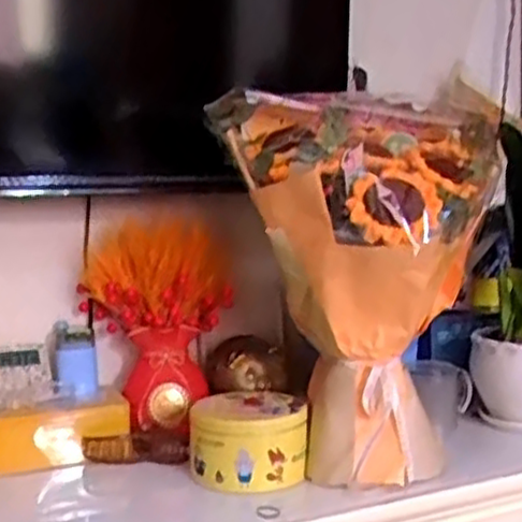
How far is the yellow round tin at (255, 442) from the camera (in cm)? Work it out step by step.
Edges: (189, 442), (307, 442)
True span ~ 13.4 cm
Apparent span = 307 - 189 = 118 px
Focal length ~ 790 px
Depth = focal length * true span / apparent span = 790 * 13.4 / 118 = 89.7 cm
